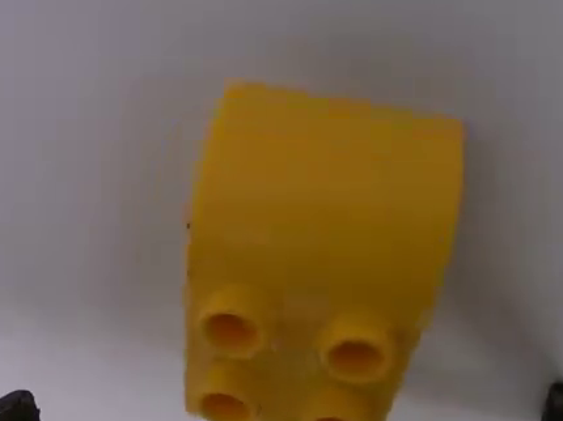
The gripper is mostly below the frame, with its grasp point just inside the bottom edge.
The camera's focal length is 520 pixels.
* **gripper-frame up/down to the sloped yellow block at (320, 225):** 4.7cm up.
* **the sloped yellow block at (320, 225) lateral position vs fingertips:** 0.3cm to the right.
